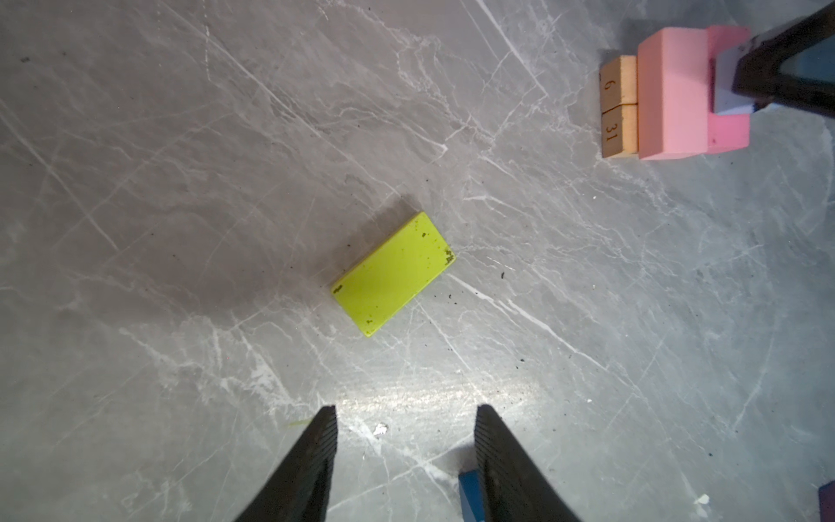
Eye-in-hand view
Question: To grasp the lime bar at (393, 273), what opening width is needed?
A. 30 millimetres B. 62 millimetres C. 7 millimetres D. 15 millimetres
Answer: A

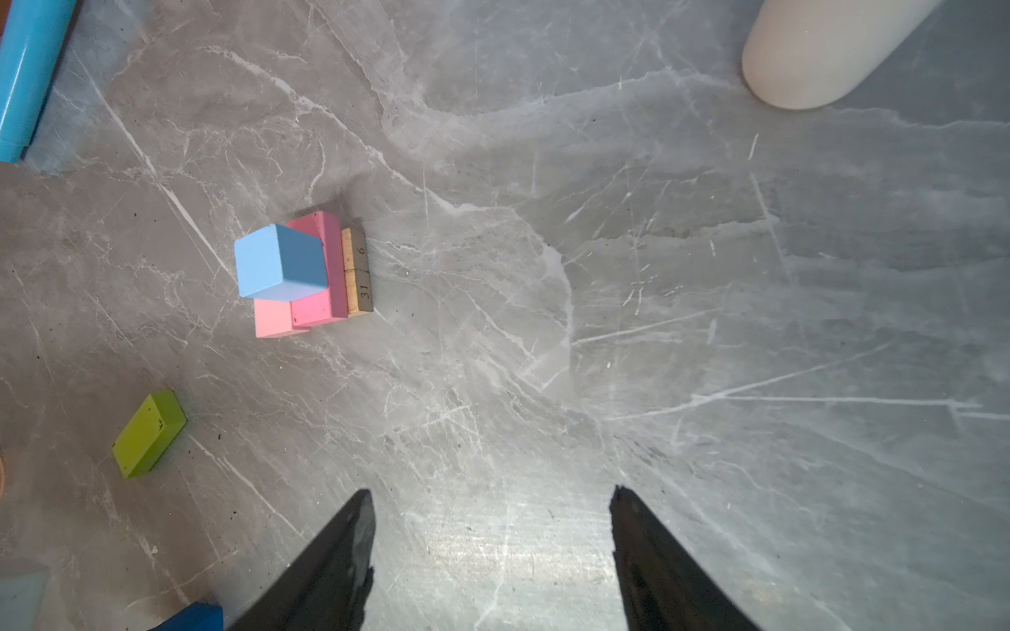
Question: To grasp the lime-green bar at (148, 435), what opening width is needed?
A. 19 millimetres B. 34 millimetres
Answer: B

